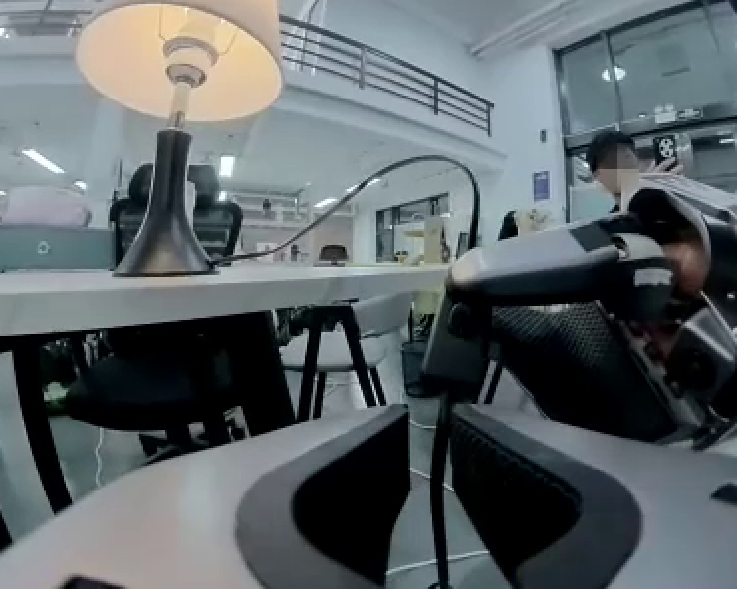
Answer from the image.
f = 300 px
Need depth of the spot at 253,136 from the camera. Approximately 11.5 feet
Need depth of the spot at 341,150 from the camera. Approximately 13.2 feet
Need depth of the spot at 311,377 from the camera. Approximately 3.1 feet
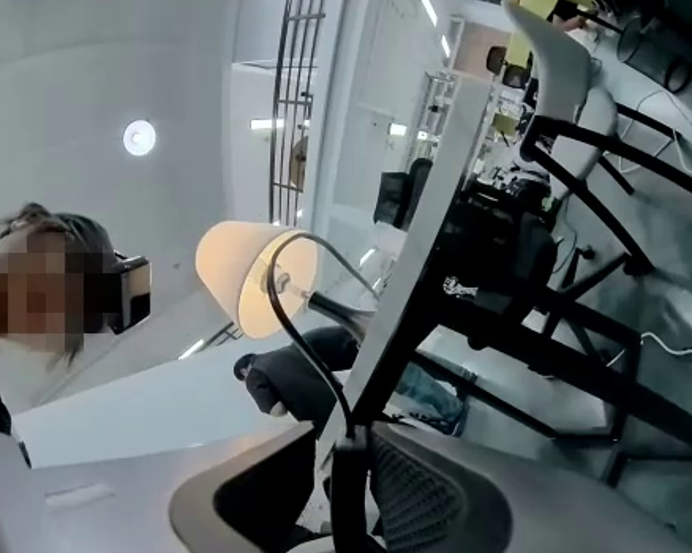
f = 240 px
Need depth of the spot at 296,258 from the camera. Approximately 1.4 feet
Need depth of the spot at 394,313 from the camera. Approximately 0.5 feet
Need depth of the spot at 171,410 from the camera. Approximately 5.4 feet
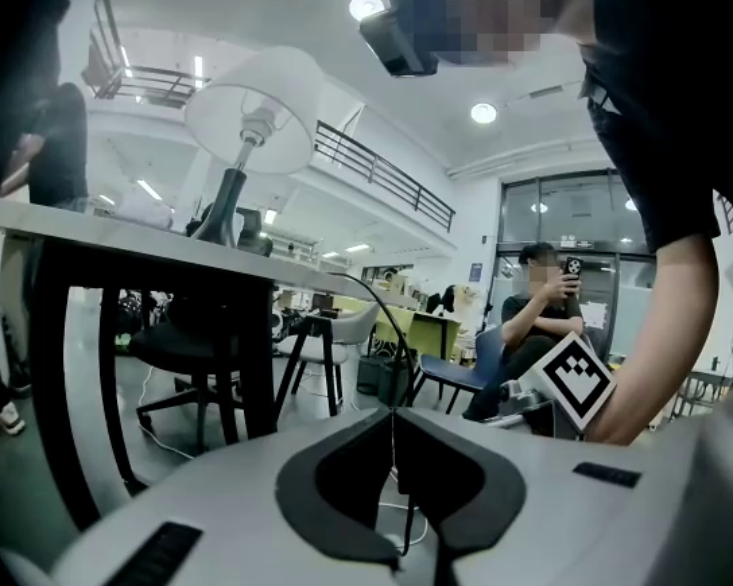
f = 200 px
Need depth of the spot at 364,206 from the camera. Approximately 11.8 feet
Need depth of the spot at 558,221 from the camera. Approximately 10.1 feet
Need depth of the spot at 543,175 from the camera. Approximately 10.9 feet
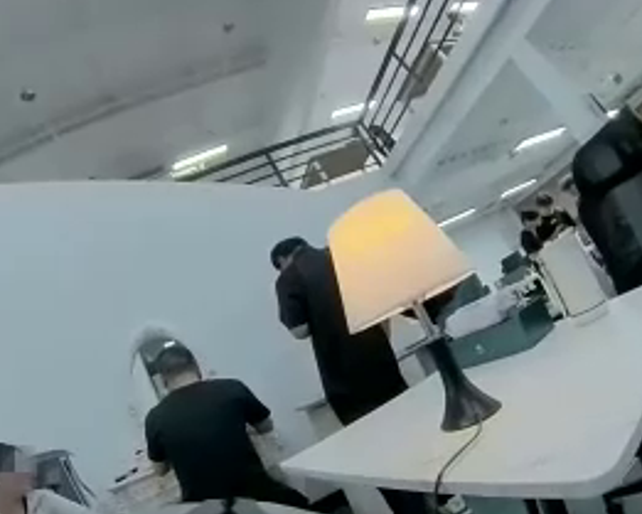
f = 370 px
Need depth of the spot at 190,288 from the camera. Approximately 7.9 feet
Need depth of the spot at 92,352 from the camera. Approximately 6.6 feet
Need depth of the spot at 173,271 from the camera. Approximately 7.9 feet
